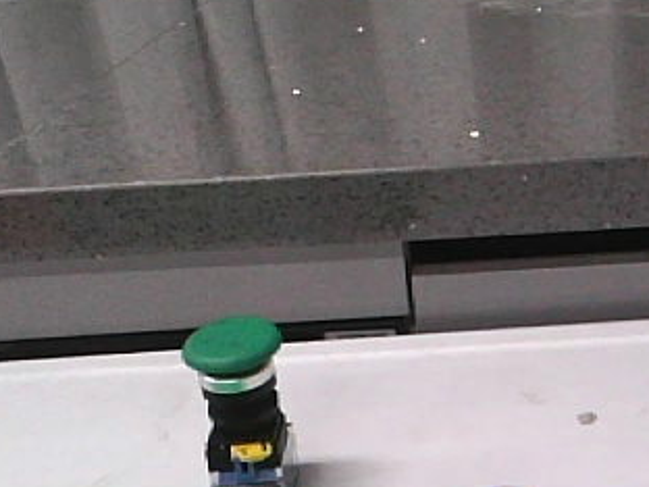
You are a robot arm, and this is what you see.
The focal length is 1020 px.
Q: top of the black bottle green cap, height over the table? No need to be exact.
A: 8 cm
